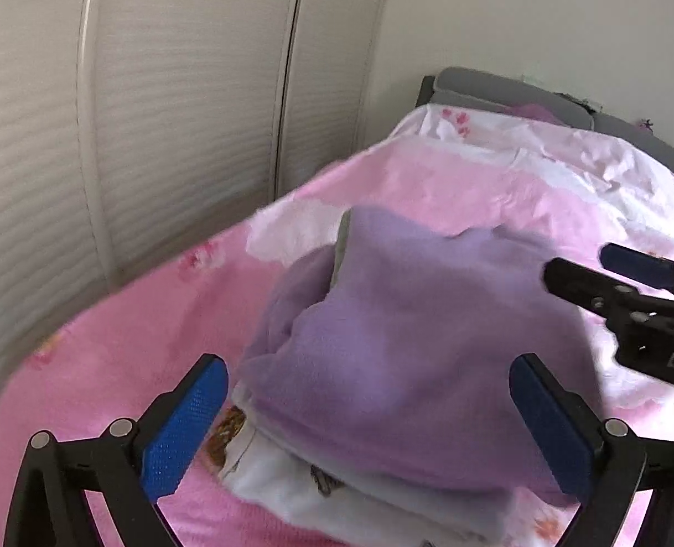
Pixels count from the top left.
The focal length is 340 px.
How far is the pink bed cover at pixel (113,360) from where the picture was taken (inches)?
10.3 inches
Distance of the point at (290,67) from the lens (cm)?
118.2 centimeters
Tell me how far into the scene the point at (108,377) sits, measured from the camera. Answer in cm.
24.8 centimeters
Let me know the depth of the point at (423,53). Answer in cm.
165.4 centimeters
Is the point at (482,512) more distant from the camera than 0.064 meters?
yes
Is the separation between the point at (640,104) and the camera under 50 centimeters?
no
